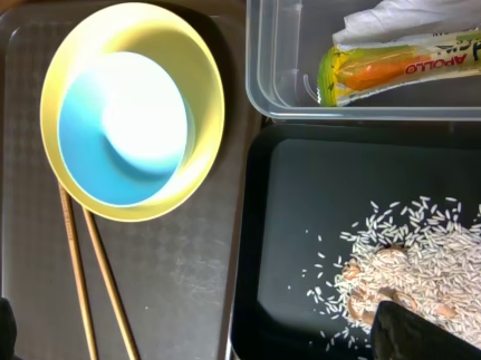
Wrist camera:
Q1. How wide should I open the fingers to get around the light blue bowl seen at (123,129)? A rough figure will do. Reply in plain English.
A1. The width of the light blue bowl seen at (123,129) is 12 cm.

Q2. What depth would a depth sensor at the camera report for the black tray seen at (324,168)? A rough figure will do. Reply in plain English.
A2. Measured from the camera, the black tray seen at (324,168) is 27 cm away.

Q3. what's the real distance the yellow plate seen at (138,28) to the light blue bowl seen at (123,129)
A rough figure will do. Reply in plain English.
A3. The yellow plate seen at (138,28) and the light blue bowl seen at (123,129) sit about 9 cm from each other.

